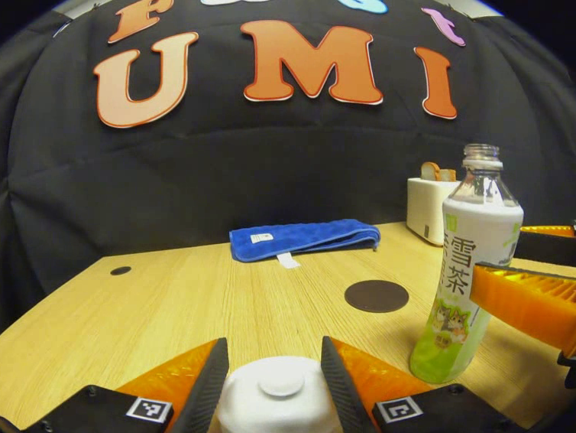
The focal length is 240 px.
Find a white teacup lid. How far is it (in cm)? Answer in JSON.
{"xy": [279, 409], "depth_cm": 10.3}
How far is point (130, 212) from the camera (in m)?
0.599
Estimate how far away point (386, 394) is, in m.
0.071
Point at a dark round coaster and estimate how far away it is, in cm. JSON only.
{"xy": [376, 297], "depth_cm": 33.6}
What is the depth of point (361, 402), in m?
0.068
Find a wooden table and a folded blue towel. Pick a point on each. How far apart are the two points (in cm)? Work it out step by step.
Wooden table: at (179, 307), depth ~ 37.1 cm
Folded blue towel: at (305, 239), depth ~ 58.6 cm
Gap in the image plane ~ 26.8 cm
Depth gap = 58.6 - 37.1 = 21.5 cm
Total distance = sqrt(gap in the image plane**2 + depth gap**2) = sqrt(26.8**2 + 21.5**2) = 34.4 cm
